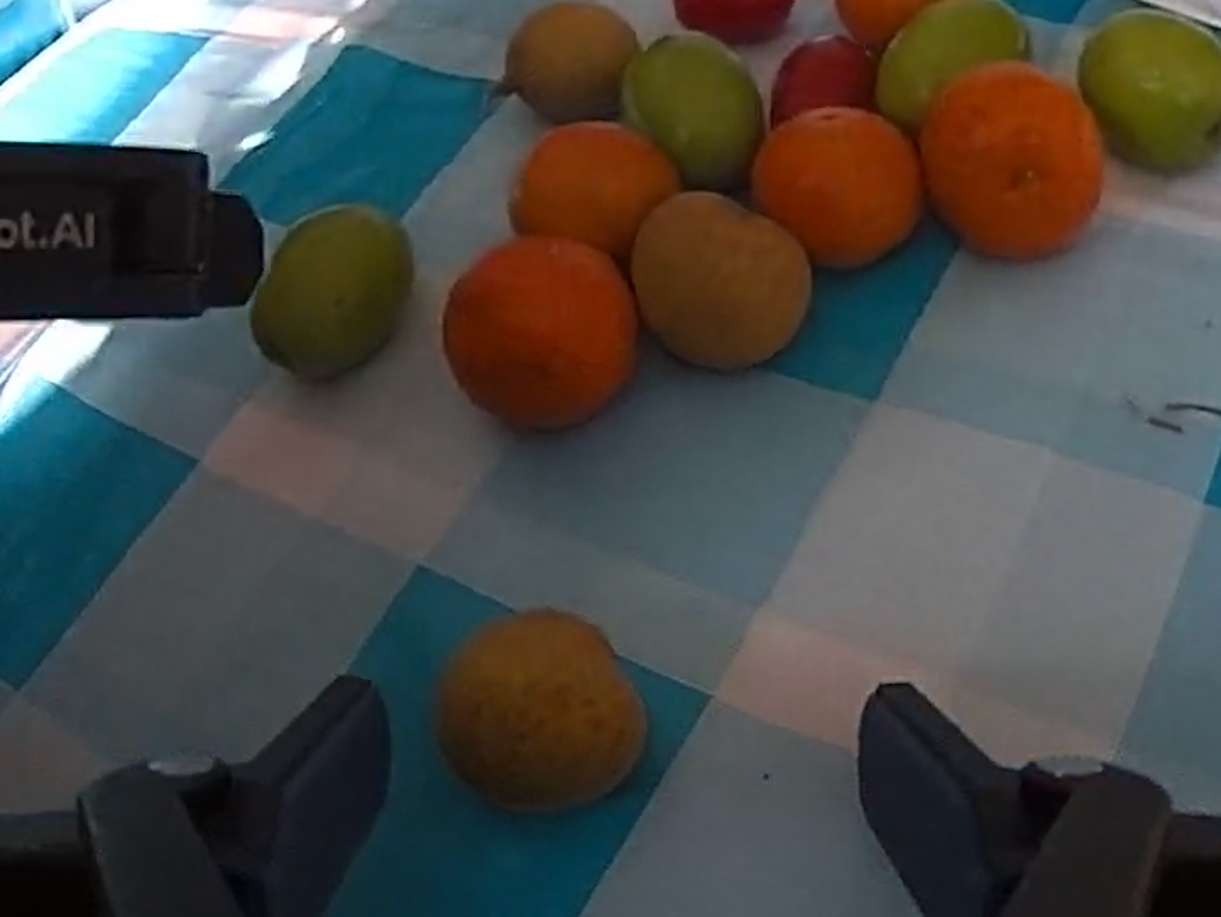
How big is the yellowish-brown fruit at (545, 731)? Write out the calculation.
Physical span: about 2.8 cm
Opposite edges: (482, 626), (589, 805)
Span in pixels = sqrt((589 - 482)^2 + (805 - 626)^2) = 209 px
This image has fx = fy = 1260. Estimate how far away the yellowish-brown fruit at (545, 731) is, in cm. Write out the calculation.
Depth = focal length * physical span / span in pixels = 1260 * 2.8 / 209 = 16.9 cm
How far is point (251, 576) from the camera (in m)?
0.21
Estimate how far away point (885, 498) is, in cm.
19.5
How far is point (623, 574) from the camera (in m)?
0.20
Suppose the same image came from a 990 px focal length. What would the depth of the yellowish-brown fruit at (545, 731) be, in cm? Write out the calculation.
Depth = focal length * physical span / span in pixels = 990 * 2.8 / 209 = 13.3 cm
